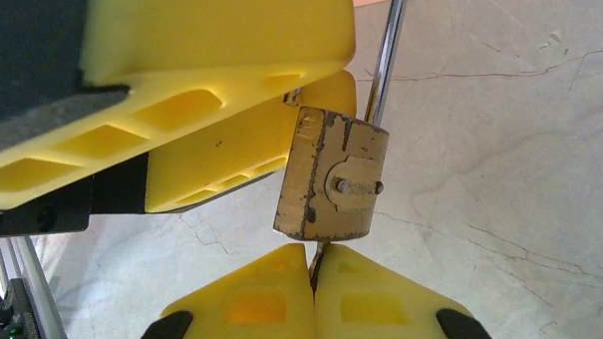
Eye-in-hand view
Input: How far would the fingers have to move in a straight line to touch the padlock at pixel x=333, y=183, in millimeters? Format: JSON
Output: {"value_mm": 25}
